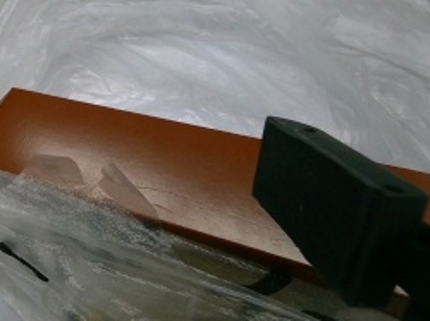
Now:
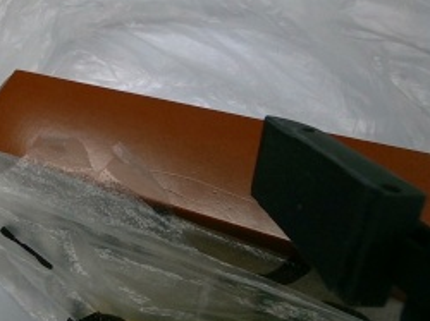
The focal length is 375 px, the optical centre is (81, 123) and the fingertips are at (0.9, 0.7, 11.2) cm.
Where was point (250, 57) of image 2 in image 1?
[240, 69]
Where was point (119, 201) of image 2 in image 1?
[111, 217]
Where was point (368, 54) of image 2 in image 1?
[350, 69]
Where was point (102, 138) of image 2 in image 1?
[95, 155]
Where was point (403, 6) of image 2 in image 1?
[380, 24]
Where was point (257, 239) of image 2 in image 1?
[241, 252]
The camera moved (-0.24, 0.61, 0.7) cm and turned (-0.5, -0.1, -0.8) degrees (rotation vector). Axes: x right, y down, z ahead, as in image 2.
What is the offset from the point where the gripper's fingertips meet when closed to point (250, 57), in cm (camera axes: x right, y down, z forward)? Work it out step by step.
Same point in image 1: (240, 69)
Lens distortion: small
With the camera's turn undone = (240, 69) rotated by (0.5, 0.1, 0.8) degrees = (242, 68)
Parallax in y = 68 − 57 = 11 px
Pixels from centre = 68 − 123 = -55 px
Depth = (focal length × move down − pixels from centre × move ahead) / parallax = (375 × 0.61 − (-55) × 0.7) / 11 = (228.75 − (-38.5)) / 11 = 267.25 / 11 = 24.3 cm
Right of the camera = (x − centre x) × depth / focal length = (250 − 81) × 24.3 / 375 = 11.0 cm
Down from the camera = (y − centre y) × depth / focal length = (57 − 123) × 24.3 / 375 = -4.3 cm
Offset = (right, down, depth) − fingertips = (11.0, -4.3, 24.3) − (0.9, 0.7, 11.2) = (10.1, -5.0, 13.1) cm
Between the fingers? no
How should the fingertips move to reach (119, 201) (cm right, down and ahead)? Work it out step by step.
Same point in image 1: (111, 217)
Lens distortion: small
With the camera's turn undone = (111, 217) rotated by (0.5, 0.1, 0.8) degrees = (110, 214)
Parallax in y = 214 − 201 = 13 px
Pixels from centre = 214 − 123 = 91 px
Depth = (focal length × move down − pixels from centre × move ahead) / parallax = (375 × 0.61 − 91 × 0.7) / 13 = (228.75 − 63.7) / 13 = 165.05 / 13 = 12.7 cm
Right of the camera = (x − centre x) × depth / focal length = (119 − 81) × 12.7 / 375 = 1.3 cm
Down from the camera = (y − centre y) × depth / focal length = (201 − 123) × 12.7 / 375 = 2.6 cm
Offset = (right, down, depth) − fingertips = (1.3, 2.6, 12.7) − (0.9, 0.7, 11.2) = (0.4, 1.9, 1.5) cm
Between the fingers? no
